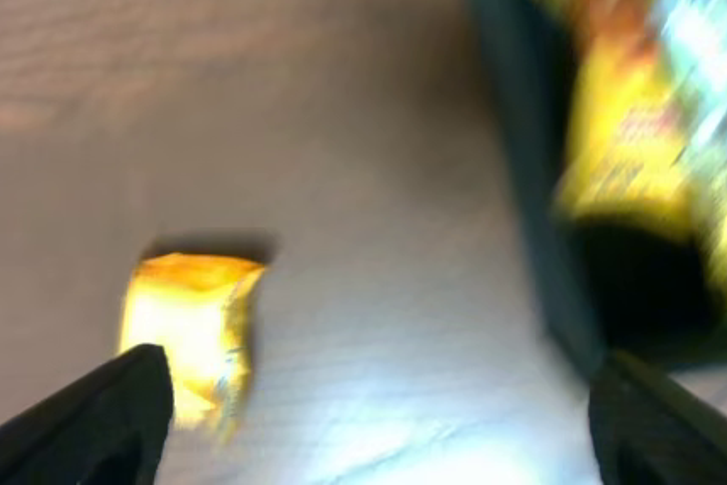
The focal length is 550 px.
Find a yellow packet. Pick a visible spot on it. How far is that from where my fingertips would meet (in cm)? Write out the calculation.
Where the fingertips would meet: at (372, 375), depth ~ 9.5 cm
Yellow packet: at (187, 301), depth ~ 22.7 cm
Ahead = object depth - fingertip depth = 22.7 - 9.5 = 13.2 cm
Right of the fingertips ~ -7.8 cm
Down from the fingertips ~ 1.6 cm
Total distance = sqrt(ahead**2 + right**2 + down**2) = sqrt(13.2**2 + (-7.8)**2 + 1.6**2) = 15.4 cm
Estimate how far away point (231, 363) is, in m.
0.226
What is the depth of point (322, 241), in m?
0.246
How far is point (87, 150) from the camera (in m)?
0.270
